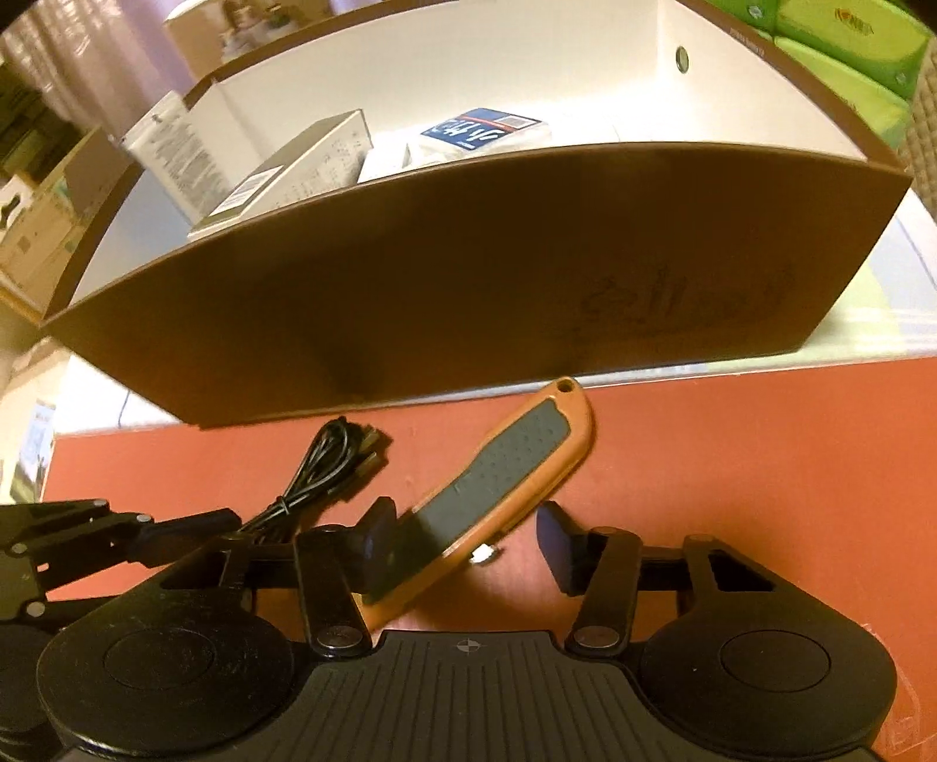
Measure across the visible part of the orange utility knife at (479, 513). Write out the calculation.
Actual size: about 2.9 cm
Edge pixels: (449, 480), (500, 535)
Size in pixels = sqrt((500 - 449)^2 + (535 - 480)^2) = 75 px
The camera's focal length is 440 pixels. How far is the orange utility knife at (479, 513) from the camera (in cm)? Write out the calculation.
Depth = focal length * actual size / size in pixels = 440 * 2.9 / 75 = 17.0 cm
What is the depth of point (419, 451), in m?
0.20
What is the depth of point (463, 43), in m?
0.23
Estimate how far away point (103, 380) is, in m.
0.26
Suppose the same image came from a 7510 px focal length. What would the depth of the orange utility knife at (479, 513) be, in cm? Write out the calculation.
Depth = focal length * actual size / size in pixels = 7510 * 2.9 / 75 = 290.4 cm
